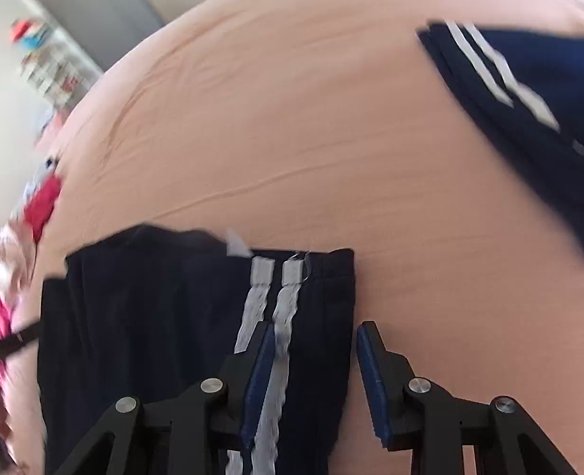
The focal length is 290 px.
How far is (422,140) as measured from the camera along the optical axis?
0.597 ft

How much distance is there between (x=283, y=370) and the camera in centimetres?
13.8

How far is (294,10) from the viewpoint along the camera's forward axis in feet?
1.346

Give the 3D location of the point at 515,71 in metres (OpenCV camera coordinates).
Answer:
(0.177, -0.140, 0.161)

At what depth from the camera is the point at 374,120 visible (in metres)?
0.208

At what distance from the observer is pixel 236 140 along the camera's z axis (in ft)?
0.875

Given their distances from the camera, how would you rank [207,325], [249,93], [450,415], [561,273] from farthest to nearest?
1. [249,93]
2. [207,325]
3. [561,273]
4. [450,415]

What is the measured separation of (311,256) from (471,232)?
91 millimetres

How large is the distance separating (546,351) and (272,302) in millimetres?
149

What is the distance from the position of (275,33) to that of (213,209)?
1.070 feet

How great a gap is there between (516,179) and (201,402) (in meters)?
0.195

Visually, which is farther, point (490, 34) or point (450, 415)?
point (490, 34)

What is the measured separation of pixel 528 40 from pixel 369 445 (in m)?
0.361

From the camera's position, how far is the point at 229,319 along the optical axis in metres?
0.164

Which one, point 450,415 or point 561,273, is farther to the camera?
point 561,273

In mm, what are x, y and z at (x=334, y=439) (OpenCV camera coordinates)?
(19, 100, 122)

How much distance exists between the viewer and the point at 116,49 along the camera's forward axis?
1900 mm

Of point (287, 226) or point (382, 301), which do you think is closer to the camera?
point (382, 301)

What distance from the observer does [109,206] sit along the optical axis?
334 millimetres

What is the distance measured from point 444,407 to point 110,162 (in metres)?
0.511

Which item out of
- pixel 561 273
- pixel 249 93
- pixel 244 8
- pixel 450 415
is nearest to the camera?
pixel 450 415

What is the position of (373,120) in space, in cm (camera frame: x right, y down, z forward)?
(6.0, -9.0, 20.8)

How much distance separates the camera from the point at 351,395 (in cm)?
13.0
